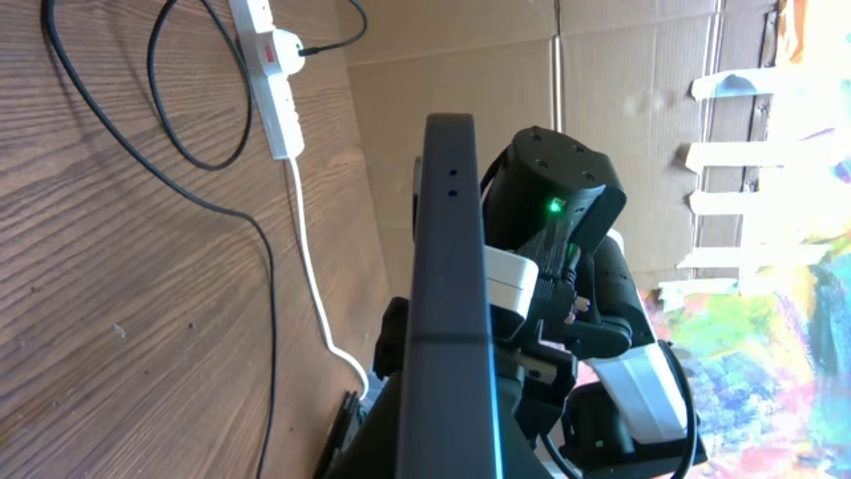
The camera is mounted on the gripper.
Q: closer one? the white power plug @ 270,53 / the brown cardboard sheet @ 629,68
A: The white power plug is in front.
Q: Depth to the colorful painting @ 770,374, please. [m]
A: About 1.106m from the camera.
